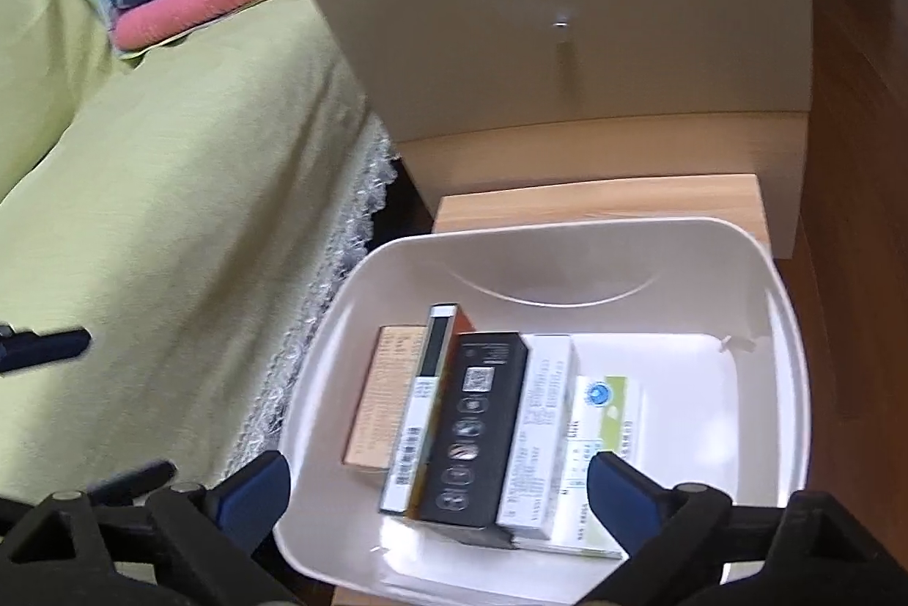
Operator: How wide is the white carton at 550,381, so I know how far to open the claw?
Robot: 3.0 cm
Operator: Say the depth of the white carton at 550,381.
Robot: 32.8 cm
